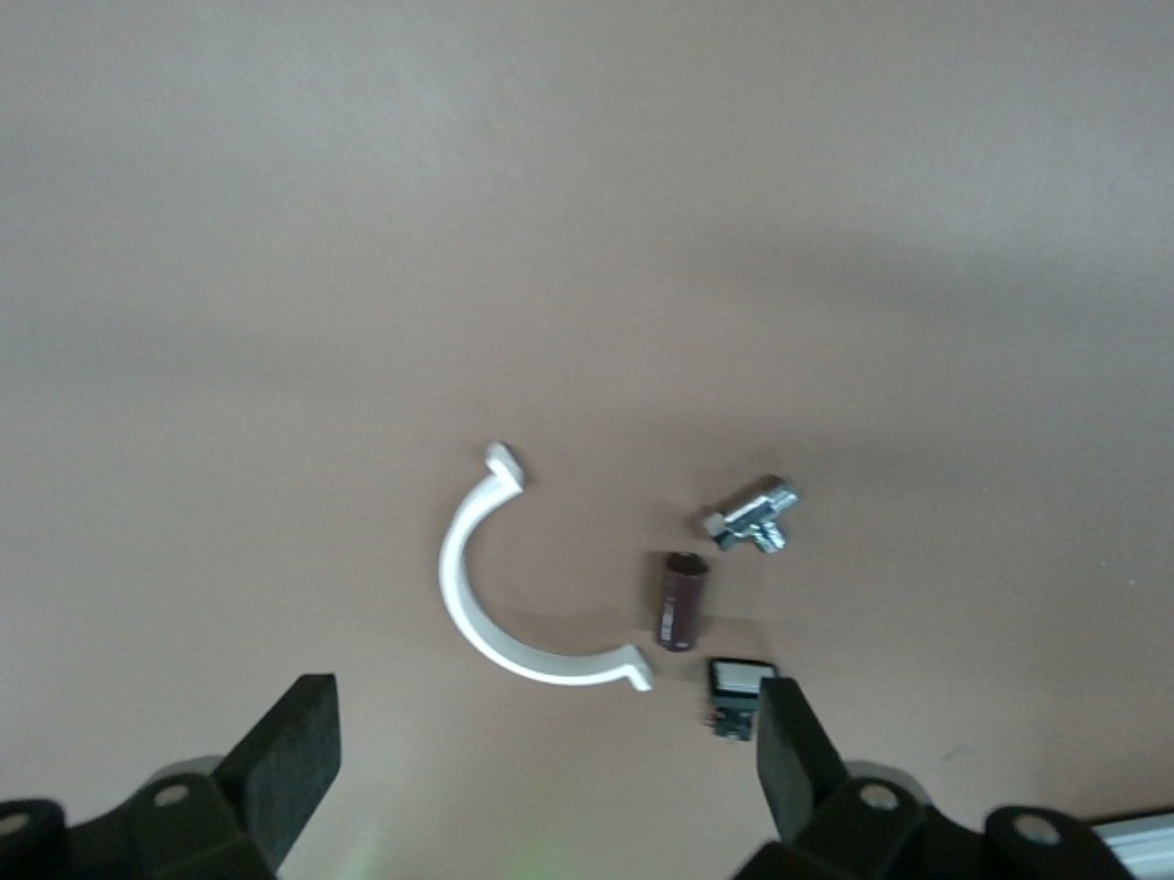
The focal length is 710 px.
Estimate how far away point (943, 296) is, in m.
0.412
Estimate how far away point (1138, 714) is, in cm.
51.3
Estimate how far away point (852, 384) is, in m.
0.434
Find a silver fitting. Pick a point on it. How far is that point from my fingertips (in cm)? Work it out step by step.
Where the fingertips would meet: at (548, 716), depth ≈ 16.4 cm
Silver fitting: at (747, 517), depth ≈ 45.0 cm
Forward = object depth − fingertip depth = 45.0 − 16.4 = 28.6 cm
Right of the fingertips ≈ 10.8 cm
Down from the fingertips ≈ -1.8 cm
Straight-line distance = √(forward² + right² + down²) = √(28.6² + 10.8² + (-1.8)²) = 30.6 cm
